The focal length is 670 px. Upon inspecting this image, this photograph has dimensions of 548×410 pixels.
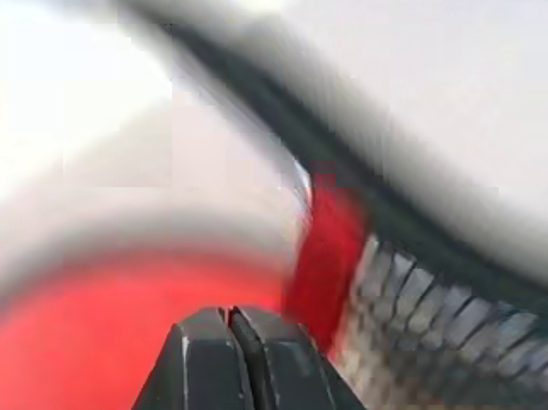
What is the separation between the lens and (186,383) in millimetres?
69

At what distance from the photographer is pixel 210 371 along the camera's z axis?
2.80 inches

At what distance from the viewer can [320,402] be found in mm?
69

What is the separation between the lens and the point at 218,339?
0.077 meters

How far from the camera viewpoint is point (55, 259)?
306 millimetres

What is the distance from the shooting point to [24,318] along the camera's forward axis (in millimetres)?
274
